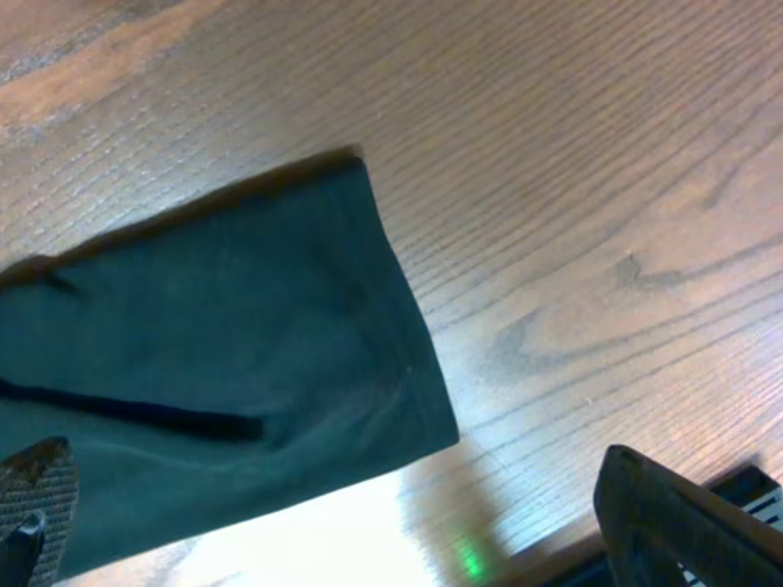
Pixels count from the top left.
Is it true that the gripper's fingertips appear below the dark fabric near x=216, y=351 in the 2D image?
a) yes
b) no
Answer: a
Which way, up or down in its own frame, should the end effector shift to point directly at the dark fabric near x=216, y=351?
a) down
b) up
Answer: a
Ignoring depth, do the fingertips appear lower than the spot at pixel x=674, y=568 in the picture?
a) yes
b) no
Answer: b
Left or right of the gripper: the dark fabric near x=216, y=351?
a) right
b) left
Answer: b
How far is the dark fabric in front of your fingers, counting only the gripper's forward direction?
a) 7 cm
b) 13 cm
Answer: b
